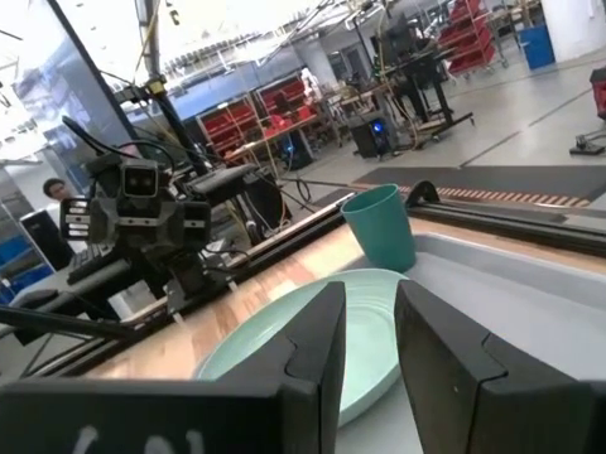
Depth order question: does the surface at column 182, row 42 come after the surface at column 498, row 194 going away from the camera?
yep
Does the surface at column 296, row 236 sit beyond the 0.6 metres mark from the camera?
yep
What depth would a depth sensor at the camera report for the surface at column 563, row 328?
0.3 metres
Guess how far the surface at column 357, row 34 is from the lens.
5.2 metres
